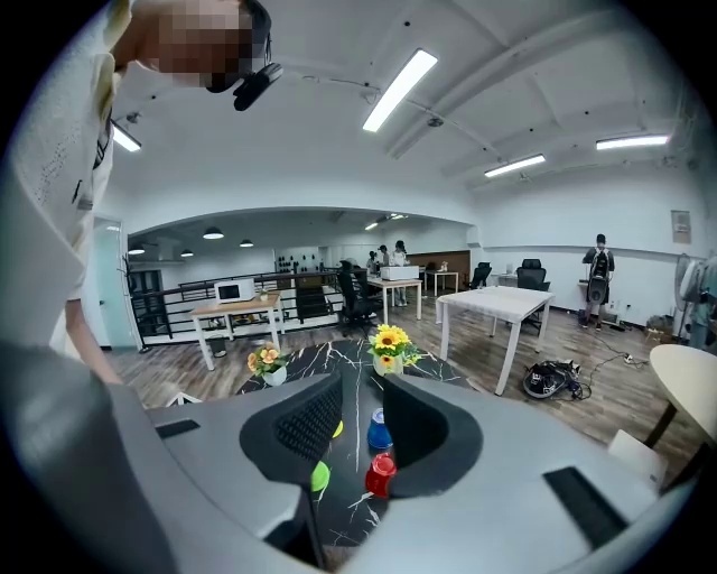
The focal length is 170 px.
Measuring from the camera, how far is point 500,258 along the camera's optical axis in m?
4.019

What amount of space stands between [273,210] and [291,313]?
2017 millimetres

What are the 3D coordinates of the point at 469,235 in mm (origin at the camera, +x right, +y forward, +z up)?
(3408, 4700, 1756)

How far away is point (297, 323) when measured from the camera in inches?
123.16

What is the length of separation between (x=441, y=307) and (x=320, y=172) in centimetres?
308.1

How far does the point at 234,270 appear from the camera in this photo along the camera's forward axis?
3.983 m

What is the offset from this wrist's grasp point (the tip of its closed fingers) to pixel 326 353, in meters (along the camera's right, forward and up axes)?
(-0.163, 0.658, -0.243)

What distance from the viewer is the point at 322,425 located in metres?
0.082

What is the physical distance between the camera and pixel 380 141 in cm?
287.1

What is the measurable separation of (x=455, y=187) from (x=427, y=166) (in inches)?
43.39

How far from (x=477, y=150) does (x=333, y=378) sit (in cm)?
488.4

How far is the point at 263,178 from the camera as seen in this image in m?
2.367

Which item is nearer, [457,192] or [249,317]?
[249,317]

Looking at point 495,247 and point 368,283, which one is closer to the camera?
point 368,283

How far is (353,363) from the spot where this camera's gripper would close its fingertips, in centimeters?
62.4

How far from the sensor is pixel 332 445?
1.042ft

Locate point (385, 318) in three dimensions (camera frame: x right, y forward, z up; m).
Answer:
(0.421, 2.992, -0.498)

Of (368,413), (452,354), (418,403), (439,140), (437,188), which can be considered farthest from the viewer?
(437,188)

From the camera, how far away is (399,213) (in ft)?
11.844

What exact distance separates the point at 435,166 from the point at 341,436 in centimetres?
521.3

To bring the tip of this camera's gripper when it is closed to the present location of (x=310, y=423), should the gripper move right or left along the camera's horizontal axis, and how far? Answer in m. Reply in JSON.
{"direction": "left", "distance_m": 0.020}

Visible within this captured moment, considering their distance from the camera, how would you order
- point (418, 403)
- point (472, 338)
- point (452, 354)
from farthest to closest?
point (472, 338)
point (452, 354)
point (418, 403)

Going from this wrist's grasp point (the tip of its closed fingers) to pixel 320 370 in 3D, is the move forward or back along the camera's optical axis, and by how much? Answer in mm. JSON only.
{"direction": "forward", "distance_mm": 523}

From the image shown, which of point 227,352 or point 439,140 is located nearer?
point 227,352

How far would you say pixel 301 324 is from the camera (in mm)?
3079

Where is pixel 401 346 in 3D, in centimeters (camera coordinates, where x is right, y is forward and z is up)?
(13.5, 56.2, -19.3)

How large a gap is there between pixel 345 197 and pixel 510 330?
12.855ft
